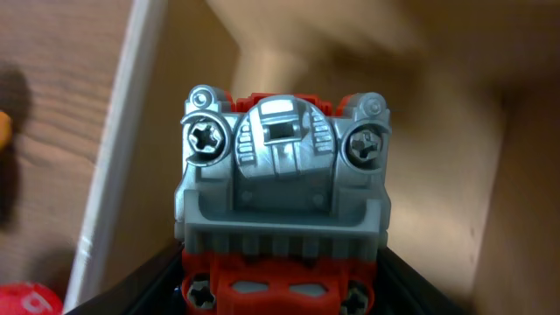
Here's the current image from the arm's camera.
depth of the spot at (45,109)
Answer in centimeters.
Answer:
The depth is 24.1 centimeters.
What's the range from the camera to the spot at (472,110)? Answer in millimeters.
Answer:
The spot at (472,110) sits about 177 millimeters away.
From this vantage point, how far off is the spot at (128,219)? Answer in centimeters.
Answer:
Roughly 11.9 centimeters from the viewpoint.
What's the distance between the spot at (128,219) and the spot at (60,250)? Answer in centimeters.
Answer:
Roughly 16.8 centimeters in a straight line.
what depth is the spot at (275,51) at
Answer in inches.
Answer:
The depth is 7.8 inches.
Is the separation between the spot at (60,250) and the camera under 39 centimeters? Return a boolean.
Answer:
True
